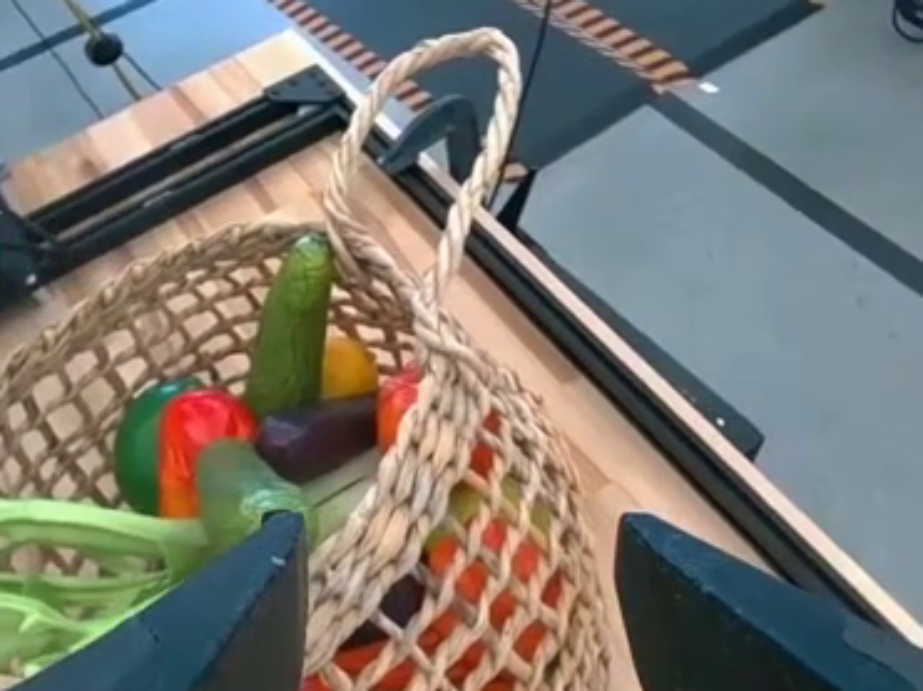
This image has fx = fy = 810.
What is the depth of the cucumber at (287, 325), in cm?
43.0
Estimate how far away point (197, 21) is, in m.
2.391
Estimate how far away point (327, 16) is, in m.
2.273
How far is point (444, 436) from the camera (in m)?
0.314
